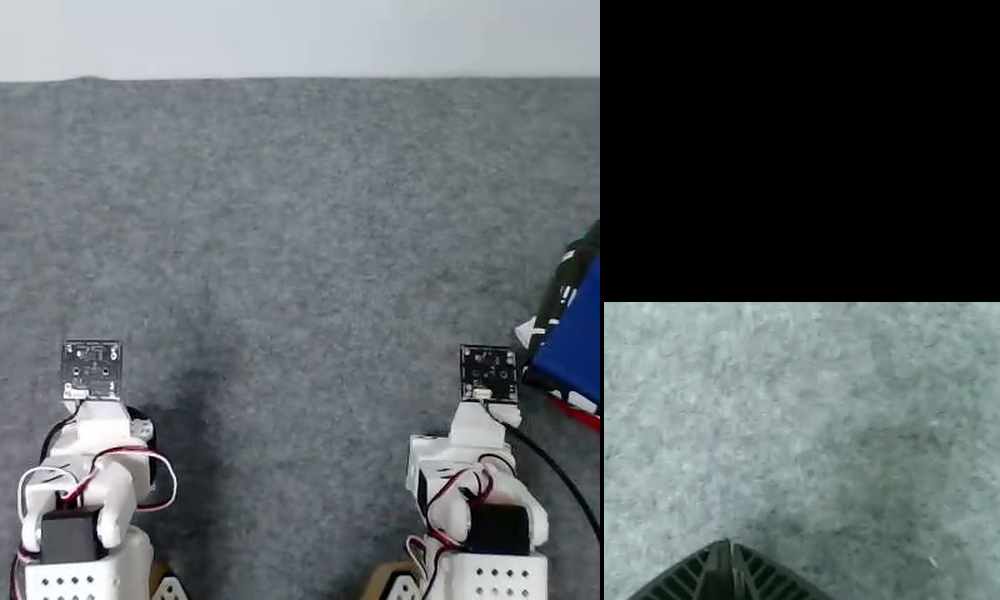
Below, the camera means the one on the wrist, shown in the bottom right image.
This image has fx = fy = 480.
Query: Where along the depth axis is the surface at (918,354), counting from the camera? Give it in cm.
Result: About 18.2 cm.
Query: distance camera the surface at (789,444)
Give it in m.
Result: About 0.169 m.
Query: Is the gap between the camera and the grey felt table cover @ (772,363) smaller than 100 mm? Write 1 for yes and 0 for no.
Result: 0
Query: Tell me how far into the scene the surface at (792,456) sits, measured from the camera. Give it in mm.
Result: About 167 mm.
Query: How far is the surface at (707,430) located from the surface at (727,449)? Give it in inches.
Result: About 0.4 in.
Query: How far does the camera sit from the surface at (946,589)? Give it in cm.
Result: About 15.6 cm.
